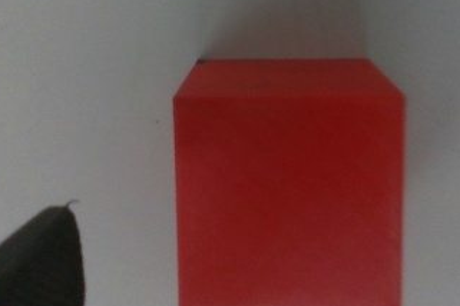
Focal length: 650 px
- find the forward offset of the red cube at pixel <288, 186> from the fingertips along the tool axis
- Approx. 0.9 cm
